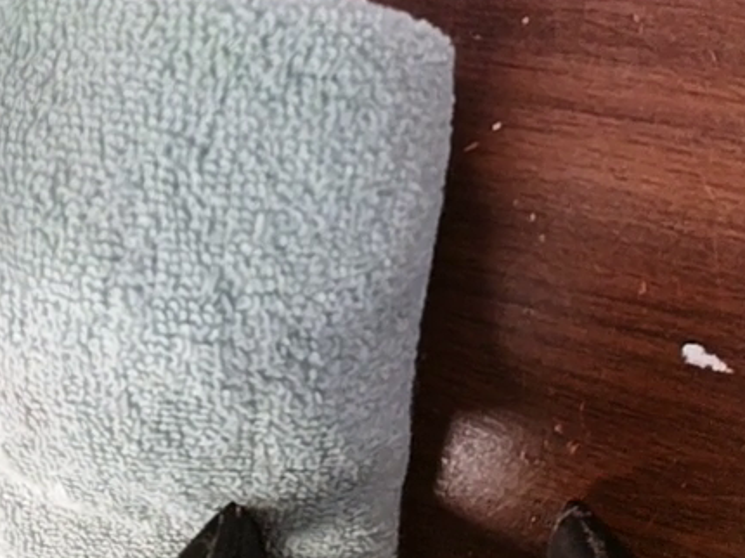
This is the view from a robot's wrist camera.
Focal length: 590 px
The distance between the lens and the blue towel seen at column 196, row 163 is 7.2 centimetres.
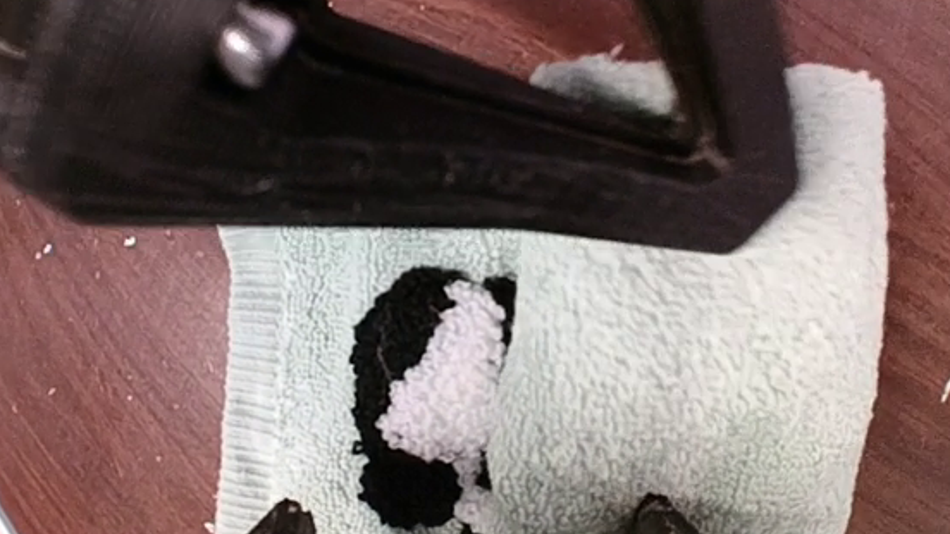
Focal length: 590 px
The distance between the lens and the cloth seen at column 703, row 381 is 7.6 centimetres.
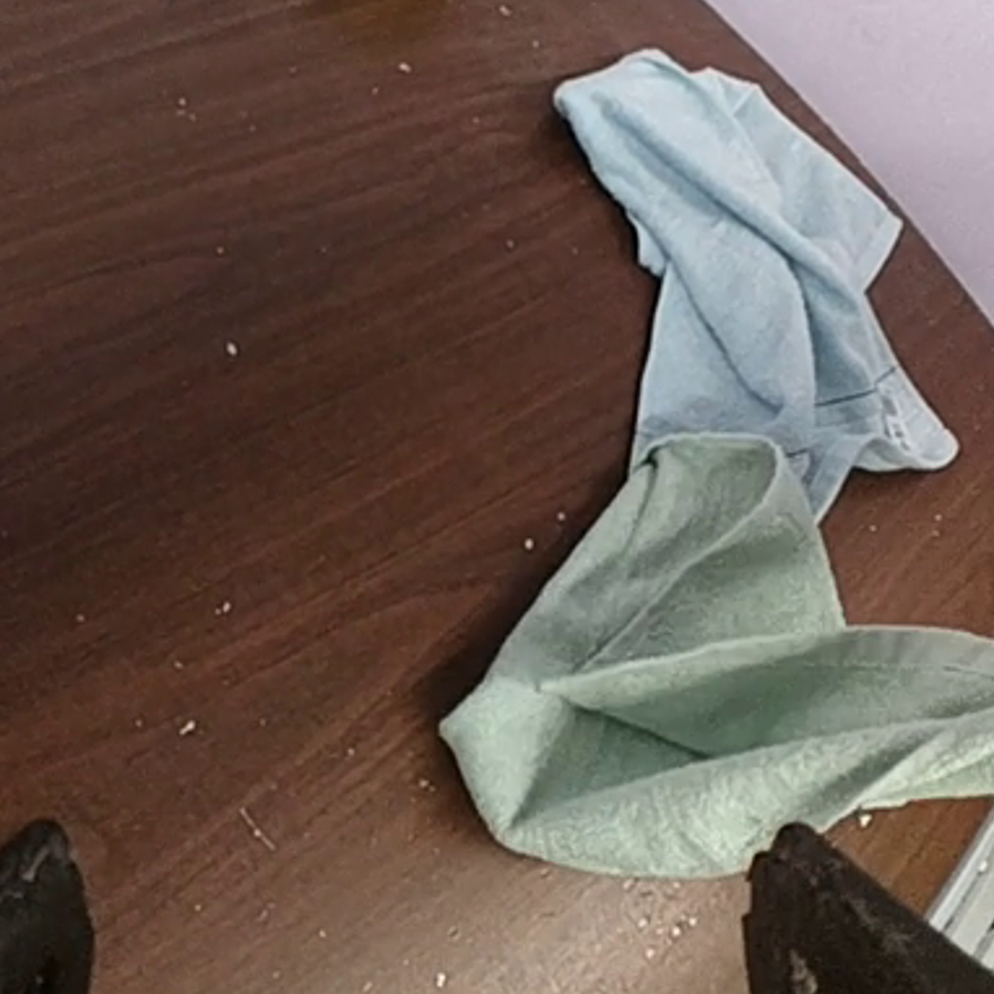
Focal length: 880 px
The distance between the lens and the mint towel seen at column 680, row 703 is 30.0 centimetres.
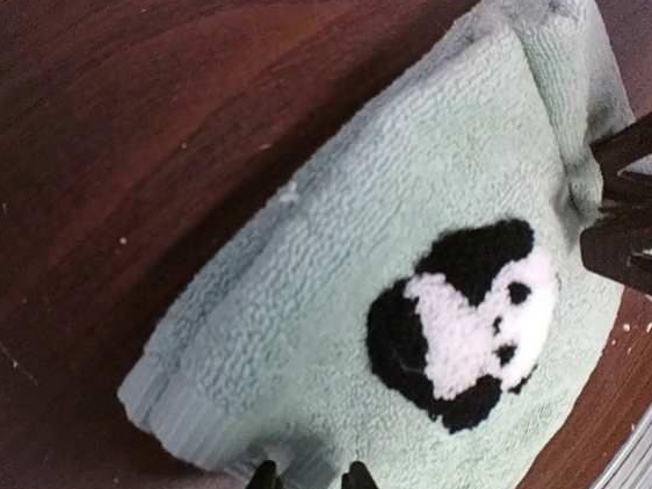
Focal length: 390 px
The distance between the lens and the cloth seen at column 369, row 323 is 9.4 centimetres.
